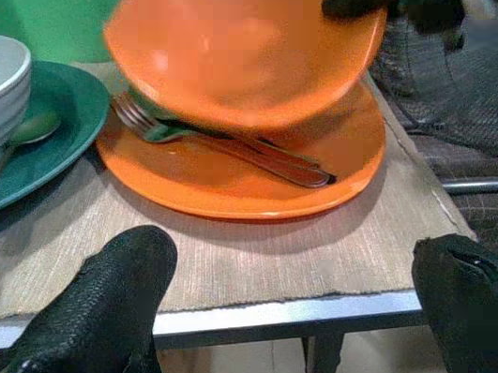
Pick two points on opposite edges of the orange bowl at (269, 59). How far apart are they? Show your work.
Real size ≈ 16.8 cm
Edges: (114, 59), (371, 59)
Apparent size = 371 − 114 = 257 px
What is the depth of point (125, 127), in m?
0.293
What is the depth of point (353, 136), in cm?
29.1
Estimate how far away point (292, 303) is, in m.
0.207
